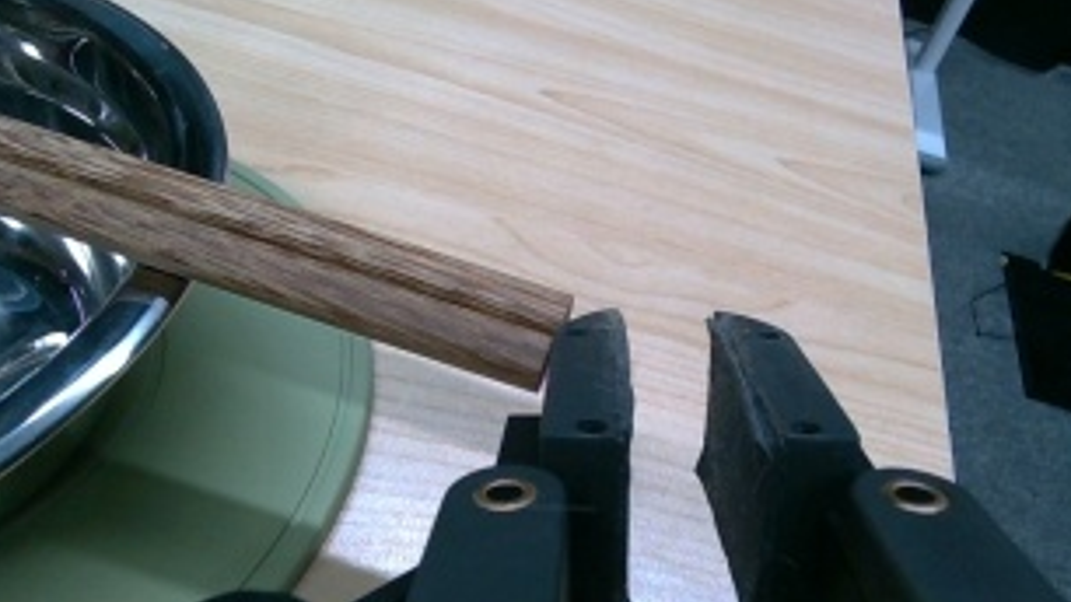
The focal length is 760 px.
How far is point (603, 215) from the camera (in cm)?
20.3
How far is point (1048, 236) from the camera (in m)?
1.338
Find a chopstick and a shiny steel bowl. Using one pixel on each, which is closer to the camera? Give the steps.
Chopstick: at (57, 190), depth: about 9.9 cm
Shiny steel bowl: at (15, 313), depth: about 14.0 cm
Comparison: 9.9 < 14.0
Closer: chopstick
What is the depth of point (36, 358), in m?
0.137
